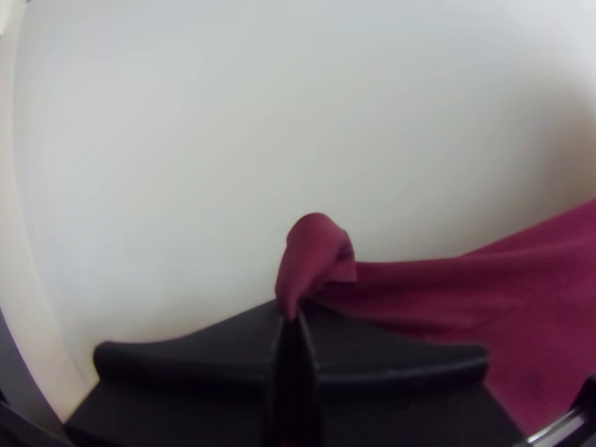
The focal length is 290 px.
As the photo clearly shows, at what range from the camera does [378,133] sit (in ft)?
0.866

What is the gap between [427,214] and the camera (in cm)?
26.8

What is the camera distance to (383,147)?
265 mm

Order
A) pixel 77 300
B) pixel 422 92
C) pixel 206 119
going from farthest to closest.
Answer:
pixel 77 300
pixel 206 119
pixel 422 92

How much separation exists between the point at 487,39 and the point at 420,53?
0.318 feet

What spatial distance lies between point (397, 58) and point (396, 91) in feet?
0.127

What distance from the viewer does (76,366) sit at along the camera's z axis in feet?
1.503

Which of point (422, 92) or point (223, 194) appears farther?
point (223, 194)

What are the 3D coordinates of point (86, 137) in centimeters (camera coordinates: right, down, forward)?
(-31.2, -13.0, 32.5)

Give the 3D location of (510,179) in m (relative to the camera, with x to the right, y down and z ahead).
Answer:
(0.231, -0.049, 0.246)

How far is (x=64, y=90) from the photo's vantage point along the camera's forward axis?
0.328m

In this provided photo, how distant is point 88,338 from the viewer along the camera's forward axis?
405 millimetres

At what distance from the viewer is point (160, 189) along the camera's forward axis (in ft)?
1.026

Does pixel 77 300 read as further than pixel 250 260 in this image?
Yes

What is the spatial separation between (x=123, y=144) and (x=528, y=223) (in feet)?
1.653

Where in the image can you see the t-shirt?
(574,274)

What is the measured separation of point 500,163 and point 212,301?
0.365 metres

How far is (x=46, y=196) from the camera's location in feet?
1.202
